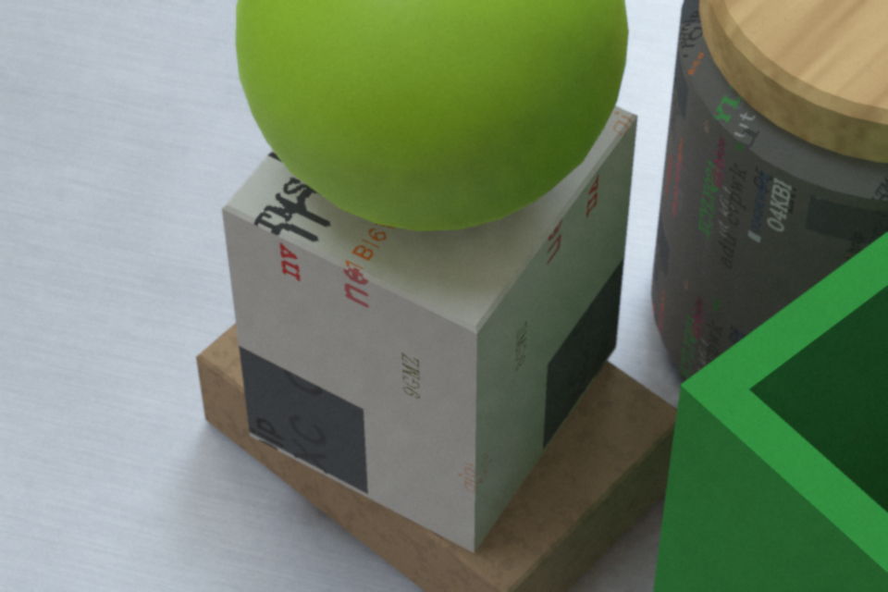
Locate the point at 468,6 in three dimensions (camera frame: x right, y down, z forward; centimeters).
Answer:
(0.4, -4.7, 39.7)

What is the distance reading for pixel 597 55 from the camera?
410mm

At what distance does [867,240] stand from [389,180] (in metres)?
0.112

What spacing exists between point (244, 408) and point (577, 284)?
0.291 ft

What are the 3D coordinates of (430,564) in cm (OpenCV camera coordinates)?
(-0.3, 5.6, 50.6)

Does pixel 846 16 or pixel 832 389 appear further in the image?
pixel 846 16

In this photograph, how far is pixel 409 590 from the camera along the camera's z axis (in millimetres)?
519

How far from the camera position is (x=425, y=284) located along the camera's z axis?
1.434ft

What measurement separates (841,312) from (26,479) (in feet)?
0.674

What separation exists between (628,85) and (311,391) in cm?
16.0

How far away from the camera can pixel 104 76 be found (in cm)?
60.7

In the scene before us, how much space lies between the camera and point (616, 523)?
0.518 meters

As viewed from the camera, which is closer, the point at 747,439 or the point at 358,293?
the point at 747,439

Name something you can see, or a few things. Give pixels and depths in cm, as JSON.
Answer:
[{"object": "box", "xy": [427, 334], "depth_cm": 44.1}]

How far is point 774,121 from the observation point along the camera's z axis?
464mm

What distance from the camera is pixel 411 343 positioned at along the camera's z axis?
1.465 ft

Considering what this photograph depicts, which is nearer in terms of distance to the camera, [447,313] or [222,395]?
[447,313]

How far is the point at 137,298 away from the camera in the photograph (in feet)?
1.857
